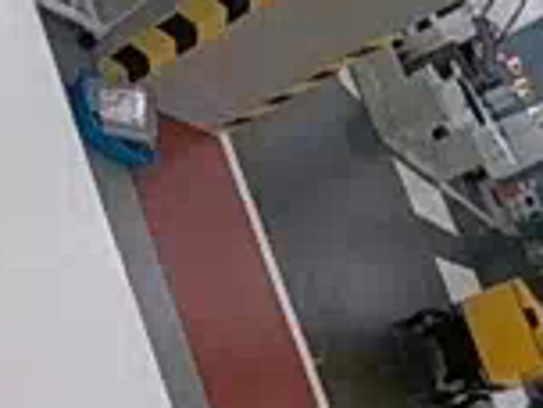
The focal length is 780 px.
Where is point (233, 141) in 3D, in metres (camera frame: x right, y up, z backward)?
(-0.172, 0.266, -3.427)

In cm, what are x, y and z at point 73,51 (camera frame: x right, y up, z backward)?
(-61.6, 46.5, -240.2)

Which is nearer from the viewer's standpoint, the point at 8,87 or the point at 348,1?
the point at 8,87

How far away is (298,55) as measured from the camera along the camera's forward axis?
280.1cm

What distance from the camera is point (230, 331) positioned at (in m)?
2.553

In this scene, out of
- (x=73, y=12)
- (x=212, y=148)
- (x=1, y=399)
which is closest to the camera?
(x=1, y=399)

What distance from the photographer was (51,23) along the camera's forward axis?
235.7 cm

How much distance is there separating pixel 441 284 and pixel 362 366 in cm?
296.4

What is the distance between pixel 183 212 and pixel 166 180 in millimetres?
124

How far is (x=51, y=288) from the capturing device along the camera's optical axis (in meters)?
0.465

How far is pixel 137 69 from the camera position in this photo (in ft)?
8.178

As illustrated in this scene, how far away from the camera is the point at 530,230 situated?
14.165 meters

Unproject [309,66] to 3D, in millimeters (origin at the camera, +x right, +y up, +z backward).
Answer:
(127, 493, -2909)

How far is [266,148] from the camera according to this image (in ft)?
12.488

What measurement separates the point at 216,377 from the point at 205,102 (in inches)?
41.59

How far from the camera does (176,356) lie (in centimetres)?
216.9

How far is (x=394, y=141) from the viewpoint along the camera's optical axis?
272.56 inches

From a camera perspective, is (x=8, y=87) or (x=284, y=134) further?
(x=284, y=134)

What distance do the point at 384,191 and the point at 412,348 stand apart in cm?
163.8

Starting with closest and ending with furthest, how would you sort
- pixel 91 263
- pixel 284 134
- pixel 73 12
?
1. pixel 91 263
2. pixel 73 12
3. pixel 284 134

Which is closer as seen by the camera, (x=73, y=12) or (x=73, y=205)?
(x=73, y=205)

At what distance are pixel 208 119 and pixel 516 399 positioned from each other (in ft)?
17.624

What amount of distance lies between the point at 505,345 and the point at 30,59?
4.276 meters
